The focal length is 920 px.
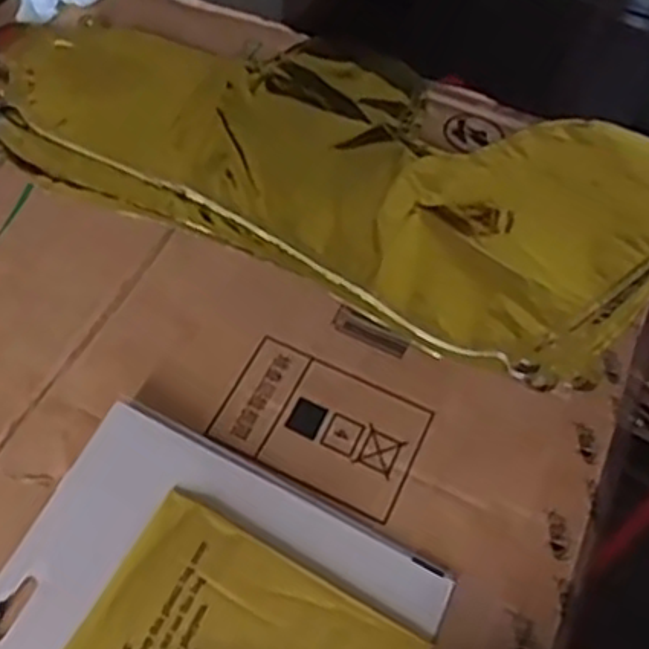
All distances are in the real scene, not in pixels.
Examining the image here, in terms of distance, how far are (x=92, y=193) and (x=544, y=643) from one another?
1.060 ft

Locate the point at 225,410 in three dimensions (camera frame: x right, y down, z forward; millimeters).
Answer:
(-47, 40, 435)

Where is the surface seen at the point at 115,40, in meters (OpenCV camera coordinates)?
(-0.140, -0.190, 0.600)

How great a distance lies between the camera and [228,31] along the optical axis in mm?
624

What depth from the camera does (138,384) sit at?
1.416 ft

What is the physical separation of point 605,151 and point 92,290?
32.8cm

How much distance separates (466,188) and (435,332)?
0.354ft

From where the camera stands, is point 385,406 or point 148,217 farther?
point 148,217

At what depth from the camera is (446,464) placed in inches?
17.15

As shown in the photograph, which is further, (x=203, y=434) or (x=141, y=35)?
(x=141, y=35)

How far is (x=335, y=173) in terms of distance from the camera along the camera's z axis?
53.0 centimetres

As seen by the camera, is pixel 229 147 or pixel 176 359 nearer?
pixel 176 359

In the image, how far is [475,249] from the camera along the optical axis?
51.3 cm

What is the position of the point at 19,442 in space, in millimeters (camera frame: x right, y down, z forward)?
(-137, 53, 408)

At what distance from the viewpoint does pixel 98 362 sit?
0.438 meters

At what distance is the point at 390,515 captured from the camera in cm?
41.4

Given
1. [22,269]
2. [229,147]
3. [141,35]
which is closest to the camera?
[22,269]

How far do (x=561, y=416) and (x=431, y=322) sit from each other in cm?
7.8

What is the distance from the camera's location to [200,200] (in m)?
0.509

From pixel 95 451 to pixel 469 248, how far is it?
23.3 centimetres

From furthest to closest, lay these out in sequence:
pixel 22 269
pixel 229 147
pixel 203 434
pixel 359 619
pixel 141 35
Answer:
pixel 141 35
pixel 229 147
pixel 22 269
pixel 203 434
pixel 359 619

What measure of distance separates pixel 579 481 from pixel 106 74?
374 mm

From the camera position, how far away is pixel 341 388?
0.451 metres
